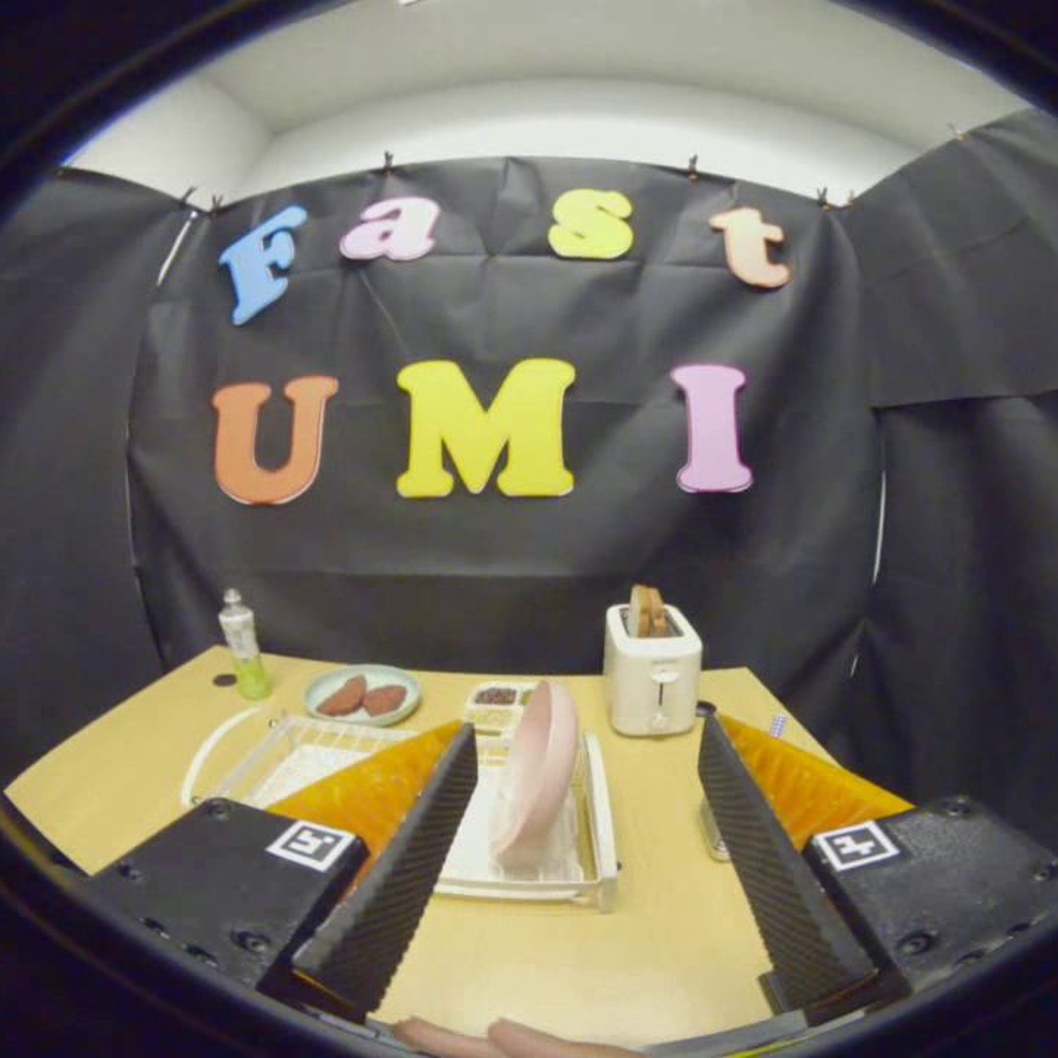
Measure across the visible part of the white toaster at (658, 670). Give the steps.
True size ≈ 13.6 cm
Endpoints: (604, 670), (700, 670)
Size in the image = 700 - 604 = 96 px
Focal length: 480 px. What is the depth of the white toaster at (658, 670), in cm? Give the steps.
Depth = focal length * true size / size in the image = 480 * 13.6 / 96 = 68.0 cm
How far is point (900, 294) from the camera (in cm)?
76.9
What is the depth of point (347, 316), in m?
0.800
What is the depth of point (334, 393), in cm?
82.7
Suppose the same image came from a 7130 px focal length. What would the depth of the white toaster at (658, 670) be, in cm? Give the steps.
Depth = focal length * true size / size in the image = 7130 * 13.6 / 96 = 1010.1 cm
